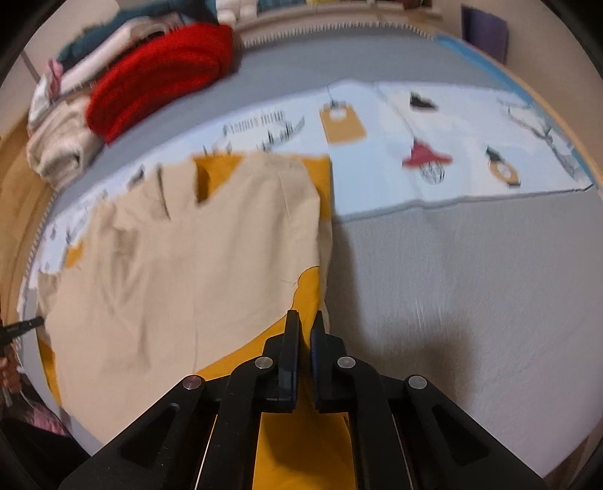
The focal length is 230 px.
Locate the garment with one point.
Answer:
[180, 271]

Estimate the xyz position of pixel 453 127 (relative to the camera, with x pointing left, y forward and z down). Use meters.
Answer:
(-0.241, 0.272, -0.204)

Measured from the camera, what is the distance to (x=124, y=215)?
11.31 inches

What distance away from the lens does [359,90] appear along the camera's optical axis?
1.160 feet

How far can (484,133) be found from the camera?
0.257m

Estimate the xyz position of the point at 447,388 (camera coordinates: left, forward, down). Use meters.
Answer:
(-0.128, 0.152, 0.118)

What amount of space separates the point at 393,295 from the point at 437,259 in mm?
60

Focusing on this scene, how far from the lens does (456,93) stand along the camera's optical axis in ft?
1.024

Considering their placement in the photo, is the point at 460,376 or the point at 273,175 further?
the point at 273,175

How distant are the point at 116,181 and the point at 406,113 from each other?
66.4cm

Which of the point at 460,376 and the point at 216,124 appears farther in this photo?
the point at 216,124

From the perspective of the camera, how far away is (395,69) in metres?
0.381

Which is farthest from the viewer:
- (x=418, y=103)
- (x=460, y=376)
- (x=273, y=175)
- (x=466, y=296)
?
(x=418, y=103)

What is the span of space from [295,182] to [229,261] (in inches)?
3.96

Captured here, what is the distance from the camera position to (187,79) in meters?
0.497

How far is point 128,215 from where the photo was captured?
11.16 inches

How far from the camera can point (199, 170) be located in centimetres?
29.4

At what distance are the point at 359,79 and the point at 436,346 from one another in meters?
0.495
